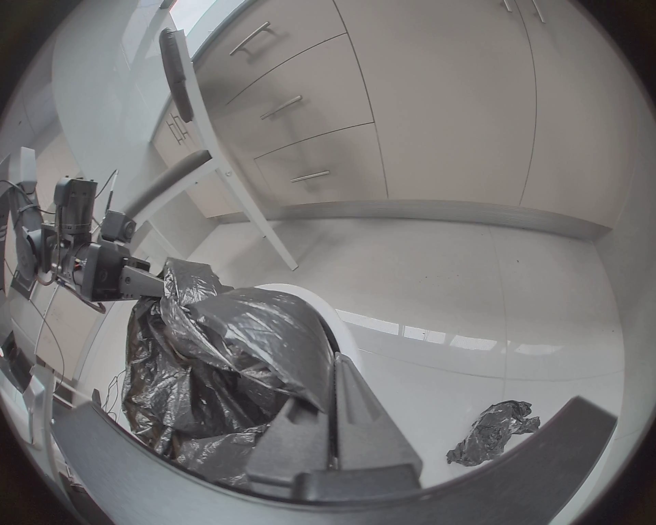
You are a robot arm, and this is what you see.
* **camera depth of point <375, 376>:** 12.2 in
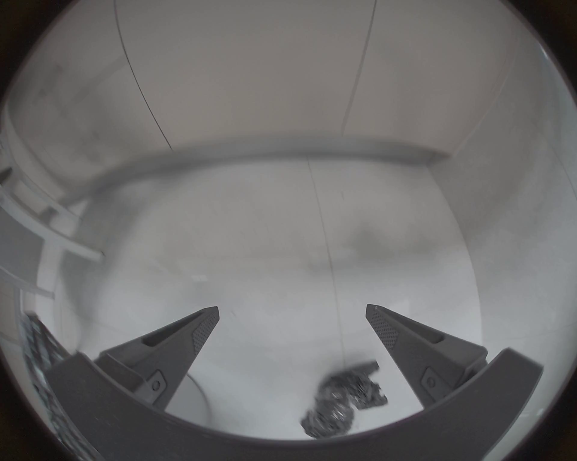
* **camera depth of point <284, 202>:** 13.4 in
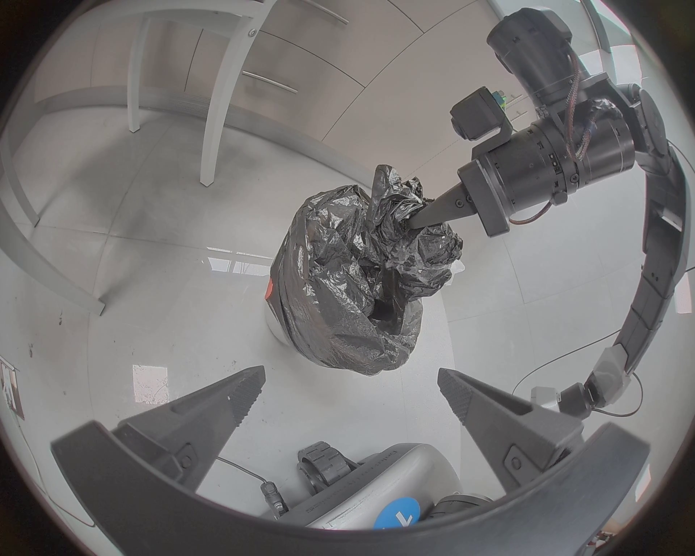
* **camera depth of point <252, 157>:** 19.1 in
